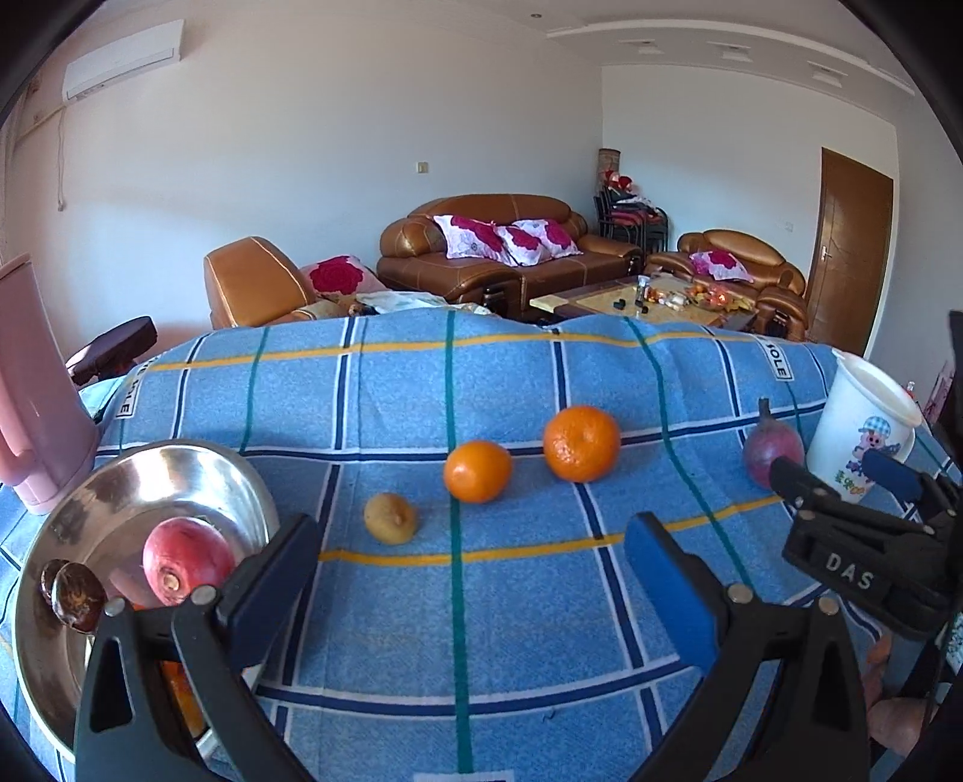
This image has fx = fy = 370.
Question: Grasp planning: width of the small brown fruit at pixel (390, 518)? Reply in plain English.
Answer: Probably around 28 mm.

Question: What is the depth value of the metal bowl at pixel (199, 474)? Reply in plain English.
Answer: 192 mm from the camera.

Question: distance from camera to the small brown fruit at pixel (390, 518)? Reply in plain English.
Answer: Approximately 178 mm.

